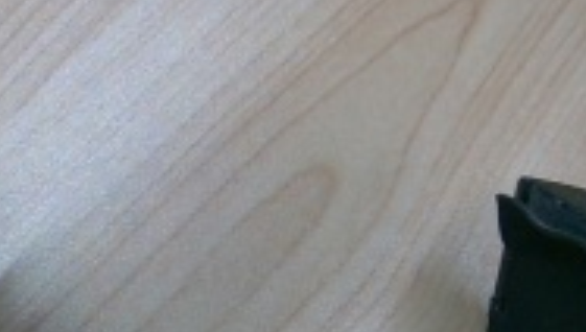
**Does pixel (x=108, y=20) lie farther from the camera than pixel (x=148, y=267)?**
Yes

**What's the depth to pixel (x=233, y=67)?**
About 4.8 inches

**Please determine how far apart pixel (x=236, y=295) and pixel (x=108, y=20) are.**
About 2.3 inches

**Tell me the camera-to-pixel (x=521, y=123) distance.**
About 4.9 inches

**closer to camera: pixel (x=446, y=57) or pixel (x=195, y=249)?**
Pixel (x=195, y=249)

